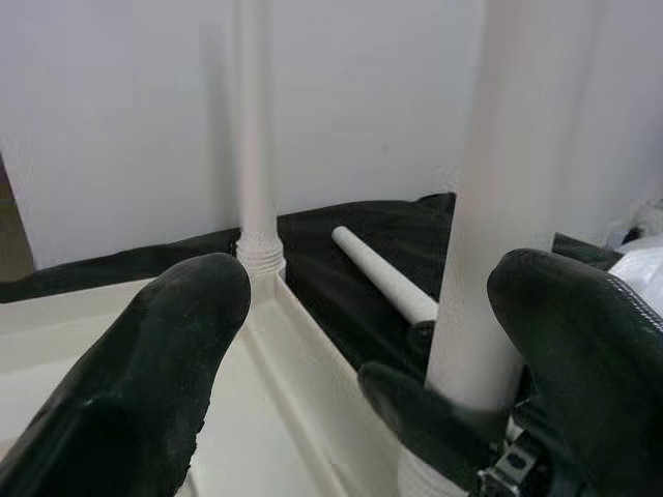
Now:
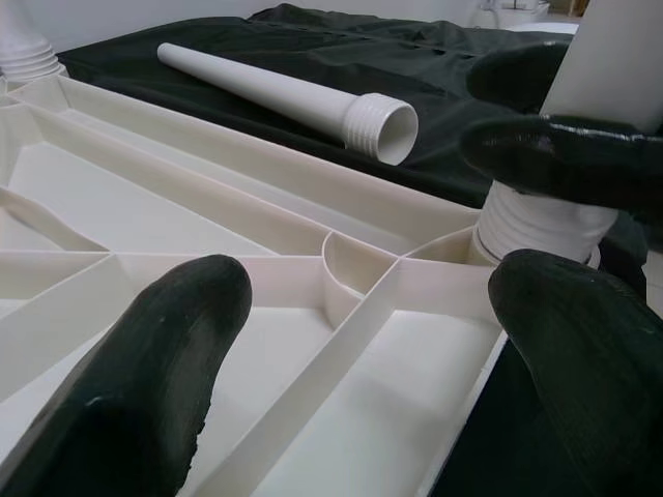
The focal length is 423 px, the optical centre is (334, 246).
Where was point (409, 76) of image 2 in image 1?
hidden
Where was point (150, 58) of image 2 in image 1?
[324, 239]
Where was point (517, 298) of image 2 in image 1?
on the gripper
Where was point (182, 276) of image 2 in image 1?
on the gripper
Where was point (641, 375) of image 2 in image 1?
on the gripper
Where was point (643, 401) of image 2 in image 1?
on the gripper
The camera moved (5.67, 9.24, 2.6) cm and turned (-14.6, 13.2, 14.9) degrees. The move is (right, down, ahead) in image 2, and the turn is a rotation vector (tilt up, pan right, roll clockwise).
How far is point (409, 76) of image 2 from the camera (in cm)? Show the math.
Match in image 1: hidden, so can't triangulate
Depth by eye ≈ 43.1 cm
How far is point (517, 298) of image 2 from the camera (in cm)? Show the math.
Match in image 1: it moves with the camera, so can't triangulate
Depth by eye ≈ 9.0 cm
